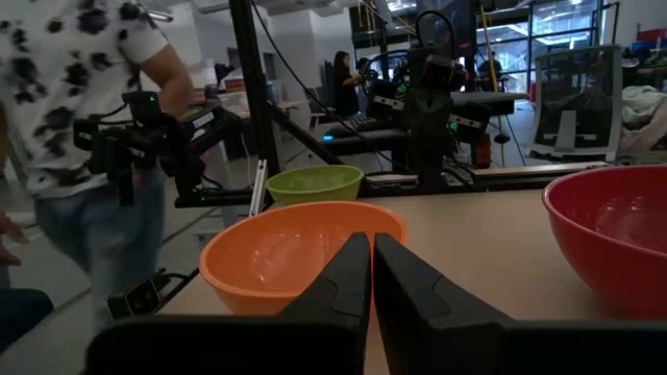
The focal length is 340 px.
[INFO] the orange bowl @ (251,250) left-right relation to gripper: left
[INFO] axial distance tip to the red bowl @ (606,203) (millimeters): 284
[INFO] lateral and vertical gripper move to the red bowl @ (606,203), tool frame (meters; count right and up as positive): [0.323, -0.106]
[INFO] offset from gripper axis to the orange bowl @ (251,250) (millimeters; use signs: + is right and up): [-110, -153]
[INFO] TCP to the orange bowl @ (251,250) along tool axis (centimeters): 25.2
